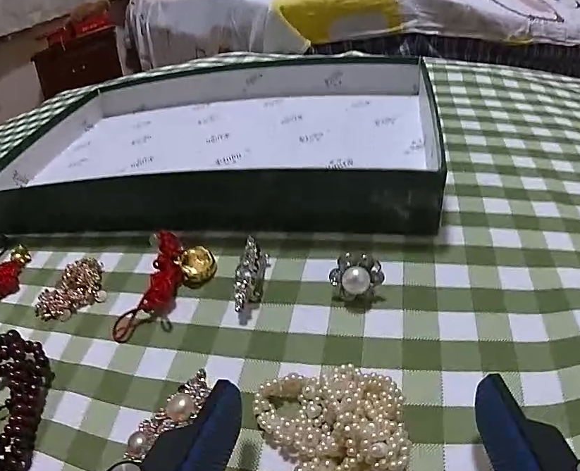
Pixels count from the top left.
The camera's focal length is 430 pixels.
Input: What's the camera depth reading for pixel (149, 338), in inches?
Output: ~6.7 in
Input: Tell me how far into the scene pixel (321, 399) sits, measured from the camera. Answer in inches.
Output: ~5.1 in
Input: If you stretched a string from pixel (390, 260) straight to pixel (192, 373), how long would it be, in inches?
Output: ~3.8 in
Input: I want the one farther from the camera, pixel (418, 149) or pixel (390, 260).
Output: pixel (418, 149)
